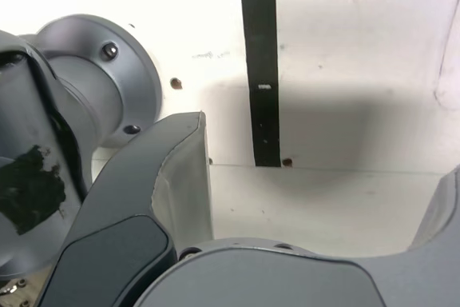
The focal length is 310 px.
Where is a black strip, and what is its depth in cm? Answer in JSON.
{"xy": [260, 55], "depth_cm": 20.0}
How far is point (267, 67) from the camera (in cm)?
20.3
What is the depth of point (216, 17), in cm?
19.3
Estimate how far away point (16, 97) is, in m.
0.133
